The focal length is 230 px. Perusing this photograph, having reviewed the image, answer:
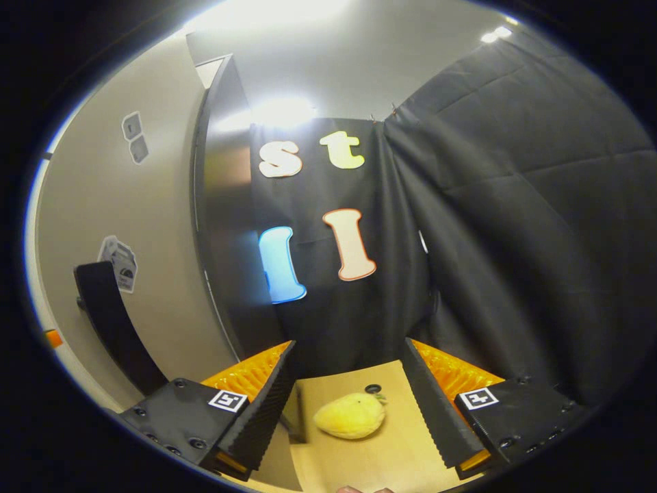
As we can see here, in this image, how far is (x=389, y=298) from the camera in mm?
865

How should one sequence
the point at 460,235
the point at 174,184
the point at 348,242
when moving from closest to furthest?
the point at 174,184
the point at 460,235
the point at 348,242

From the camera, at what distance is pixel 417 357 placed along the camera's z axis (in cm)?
10.5

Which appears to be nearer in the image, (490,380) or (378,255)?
(490,380)

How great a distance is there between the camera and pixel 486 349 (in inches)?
20.92

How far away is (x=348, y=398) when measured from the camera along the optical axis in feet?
1.47

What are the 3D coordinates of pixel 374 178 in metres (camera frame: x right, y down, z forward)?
(0.211, -0.365, 0.964)

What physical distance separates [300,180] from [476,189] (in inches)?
25.81

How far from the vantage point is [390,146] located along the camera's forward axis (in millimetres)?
996

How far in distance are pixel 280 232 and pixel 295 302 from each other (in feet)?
0.92

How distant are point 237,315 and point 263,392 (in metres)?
0.25

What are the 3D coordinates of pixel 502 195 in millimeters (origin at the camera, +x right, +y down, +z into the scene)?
(493, -172, 462)

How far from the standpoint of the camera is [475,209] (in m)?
0.58

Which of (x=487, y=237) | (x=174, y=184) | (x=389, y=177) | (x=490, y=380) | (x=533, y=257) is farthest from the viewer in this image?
(x=389, y=177)

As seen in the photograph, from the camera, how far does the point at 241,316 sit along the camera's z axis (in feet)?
1.03

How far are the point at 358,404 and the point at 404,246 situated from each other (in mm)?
719

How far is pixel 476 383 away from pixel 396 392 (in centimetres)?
66.8

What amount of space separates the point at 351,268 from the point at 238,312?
1.833 ft

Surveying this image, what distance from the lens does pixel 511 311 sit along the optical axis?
457 millimetres

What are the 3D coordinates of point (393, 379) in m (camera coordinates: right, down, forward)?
(0.216, 0.535, 0.612)

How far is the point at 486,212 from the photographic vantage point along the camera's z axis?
53.5 cm

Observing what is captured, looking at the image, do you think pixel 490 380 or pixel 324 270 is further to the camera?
pixel 324 270
